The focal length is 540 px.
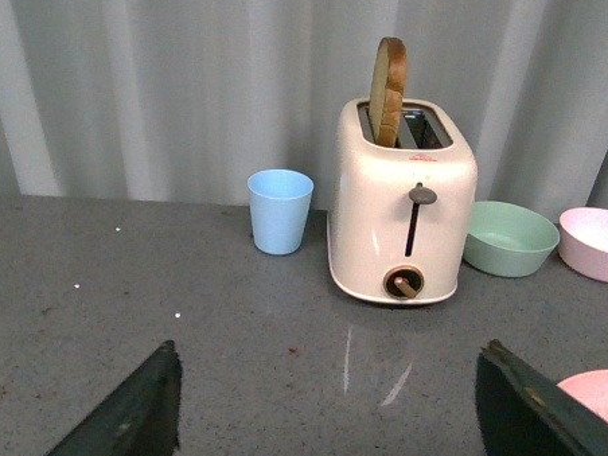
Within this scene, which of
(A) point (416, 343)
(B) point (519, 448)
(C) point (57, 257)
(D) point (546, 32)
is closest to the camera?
(B) point (519, 448)

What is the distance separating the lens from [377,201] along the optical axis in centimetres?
50.3

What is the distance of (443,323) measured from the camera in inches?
21.81

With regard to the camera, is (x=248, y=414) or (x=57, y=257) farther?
(x=57, y=257)

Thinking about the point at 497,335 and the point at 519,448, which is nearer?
the point at 519,448

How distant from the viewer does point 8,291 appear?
0.553 m

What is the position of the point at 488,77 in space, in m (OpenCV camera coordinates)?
(0.225, -0.183, 0.671)

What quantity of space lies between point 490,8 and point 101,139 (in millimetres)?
519

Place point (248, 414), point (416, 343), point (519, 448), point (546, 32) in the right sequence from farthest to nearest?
point (546, 32) → point (416, 343) → point (248, 414) → point (519, 448)

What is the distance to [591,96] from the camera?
0.663 m

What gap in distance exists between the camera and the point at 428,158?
19.91 inches

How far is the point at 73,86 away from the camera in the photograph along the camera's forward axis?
0.691m

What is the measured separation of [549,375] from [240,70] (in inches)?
18.71

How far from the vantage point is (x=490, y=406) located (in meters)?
0.094

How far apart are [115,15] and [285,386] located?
0.459 meters

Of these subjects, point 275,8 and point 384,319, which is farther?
point 275,8

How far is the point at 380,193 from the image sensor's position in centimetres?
49.9

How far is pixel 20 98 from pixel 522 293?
0.648 m

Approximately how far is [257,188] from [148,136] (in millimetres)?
168

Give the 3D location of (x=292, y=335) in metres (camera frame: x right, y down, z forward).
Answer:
(-0.011, 0.105, 0.523)

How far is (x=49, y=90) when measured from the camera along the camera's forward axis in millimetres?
674

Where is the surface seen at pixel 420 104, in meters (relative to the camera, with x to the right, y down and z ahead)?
(0.143, -0.152, 0.674)

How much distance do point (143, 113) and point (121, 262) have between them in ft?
0.645
